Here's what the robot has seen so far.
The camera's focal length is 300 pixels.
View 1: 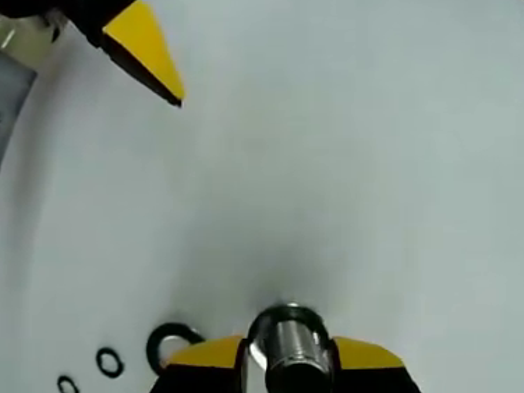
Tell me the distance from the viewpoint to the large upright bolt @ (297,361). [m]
0.072 m
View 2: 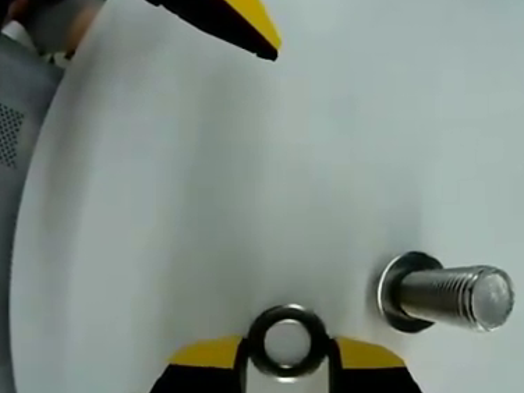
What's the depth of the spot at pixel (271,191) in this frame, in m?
0.137 m
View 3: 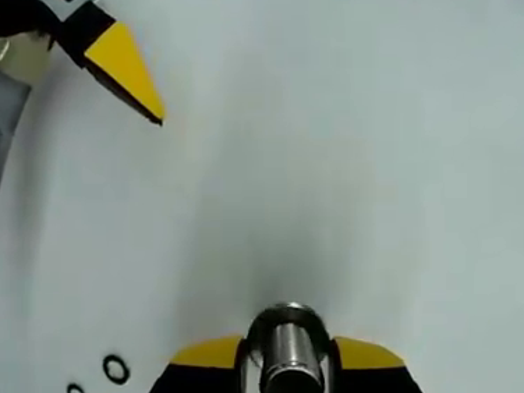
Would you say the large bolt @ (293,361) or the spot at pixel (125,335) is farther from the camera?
the spot at pixel (125,335)
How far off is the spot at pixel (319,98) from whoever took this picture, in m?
0.164 m
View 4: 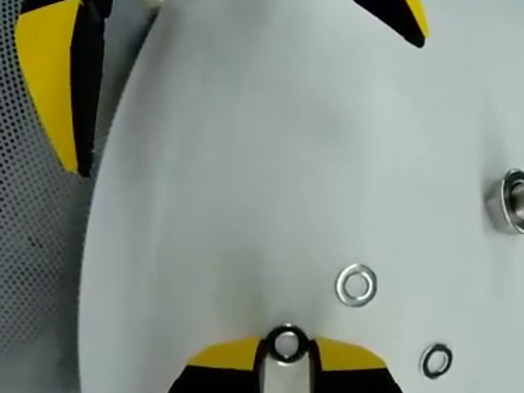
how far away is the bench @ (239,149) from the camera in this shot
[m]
0.146 m
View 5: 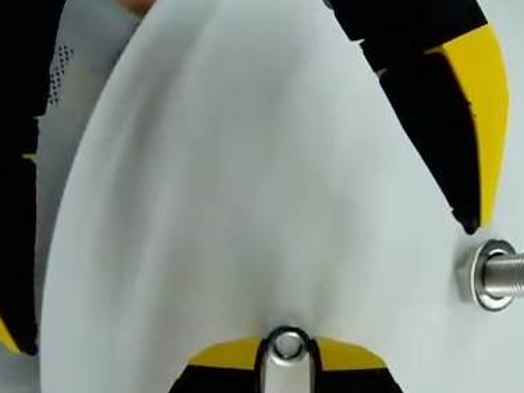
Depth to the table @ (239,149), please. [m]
0.143 m
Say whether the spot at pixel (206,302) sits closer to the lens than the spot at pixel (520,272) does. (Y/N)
N
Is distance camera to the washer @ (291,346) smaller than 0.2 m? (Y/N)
Y
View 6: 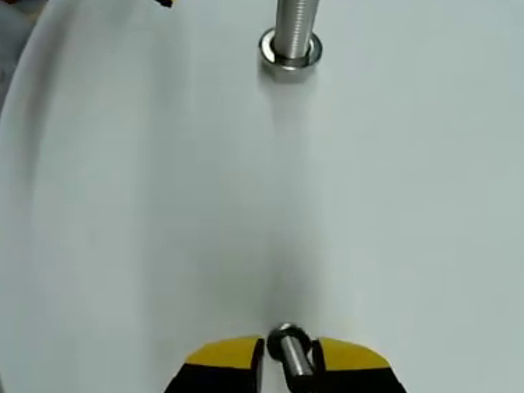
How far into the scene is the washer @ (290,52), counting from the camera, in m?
0.147 m
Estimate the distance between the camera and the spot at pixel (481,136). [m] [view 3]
0.153 m
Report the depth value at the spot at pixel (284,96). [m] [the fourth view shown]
0.153 m
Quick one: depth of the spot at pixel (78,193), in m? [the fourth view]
0.152 m
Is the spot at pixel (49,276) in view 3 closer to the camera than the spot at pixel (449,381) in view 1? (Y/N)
N
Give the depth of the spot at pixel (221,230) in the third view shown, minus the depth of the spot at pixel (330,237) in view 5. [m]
0.022 m
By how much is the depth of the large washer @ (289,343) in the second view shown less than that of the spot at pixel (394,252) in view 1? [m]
0.025 m
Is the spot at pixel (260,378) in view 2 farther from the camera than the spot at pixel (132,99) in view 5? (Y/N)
N
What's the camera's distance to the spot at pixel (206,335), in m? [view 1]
0.137 m
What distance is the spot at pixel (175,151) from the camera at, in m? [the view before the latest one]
0.145 m
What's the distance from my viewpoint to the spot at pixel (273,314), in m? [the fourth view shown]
0.125 m
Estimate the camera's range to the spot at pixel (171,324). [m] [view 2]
0.124 m
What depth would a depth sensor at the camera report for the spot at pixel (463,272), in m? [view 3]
0.138 m
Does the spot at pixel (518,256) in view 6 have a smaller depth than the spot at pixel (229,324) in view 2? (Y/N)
N
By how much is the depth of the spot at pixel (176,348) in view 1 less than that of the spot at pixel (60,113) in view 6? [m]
0.029 m
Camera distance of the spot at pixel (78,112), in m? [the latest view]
0.164 m
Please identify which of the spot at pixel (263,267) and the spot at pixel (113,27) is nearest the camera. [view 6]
the spot at pixel (263,267)
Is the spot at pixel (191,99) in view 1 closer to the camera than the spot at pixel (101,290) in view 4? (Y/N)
N
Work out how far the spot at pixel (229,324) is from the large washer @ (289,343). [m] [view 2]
0.028 m
